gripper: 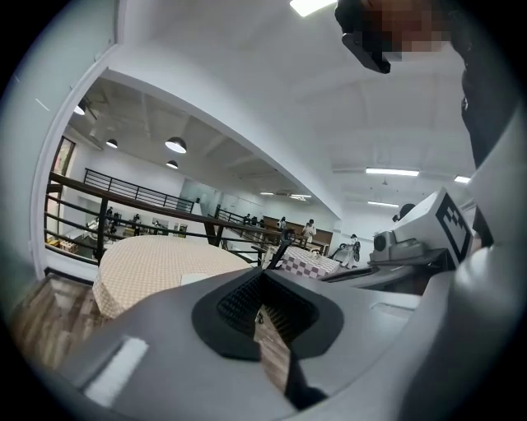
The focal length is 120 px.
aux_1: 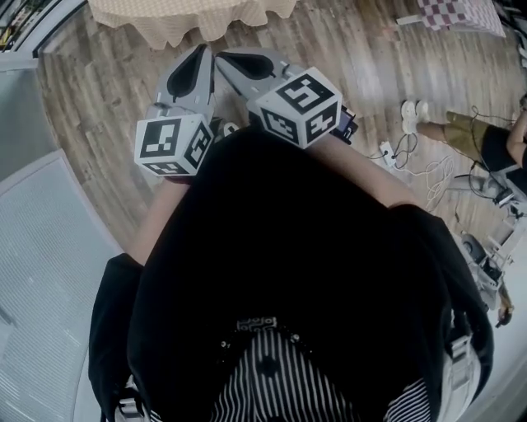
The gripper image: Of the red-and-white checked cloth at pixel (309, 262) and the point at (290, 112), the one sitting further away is the point at (290, 112).
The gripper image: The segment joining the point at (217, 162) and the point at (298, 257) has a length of 7.2 metres.
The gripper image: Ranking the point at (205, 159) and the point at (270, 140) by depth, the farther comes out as the point at (205, 159).
